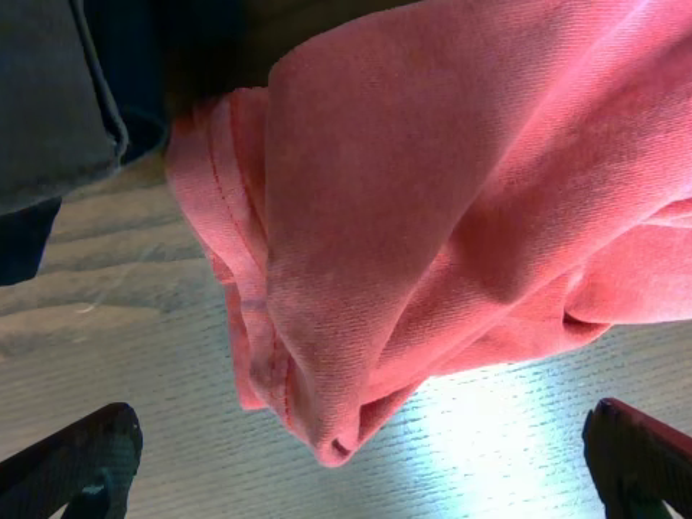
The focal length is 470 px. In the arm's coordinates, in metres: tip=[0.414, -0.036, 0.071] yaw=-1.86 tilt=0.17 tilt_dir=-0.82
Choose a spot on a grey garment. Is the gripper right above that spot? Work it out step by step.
Grey garment: at (12, 131)
Where the gripper would land: (350, 357)
Gap right in the image ≈ -0.044 m
Gap up in the image ≈ 0.058 m
Image right, in the arm's axes = (cos(yaw), sin(yaw)) = (cos(-1.86), sin(-1.86)) = (-0.285, -0.958)
Image up, in the arm's axes = (-sin(yaw), cos(yaw)) = (0.958, -0.285)
Move = gap right · image right + gap up · image up = -0.044 · (-0.285, -0.958) + 0.058 · (0.958, -0.285) = (0.068, 0.026) m
Goal = tip + move = (0.414, -0.036) + (0.068, 0.026) = (0.482, -0.010) m
Distance to move = √(0.068² + 0.026²) = 0.073 m
Lined up (within 0.02 m)? 0.073 ≥ 0.02, so no
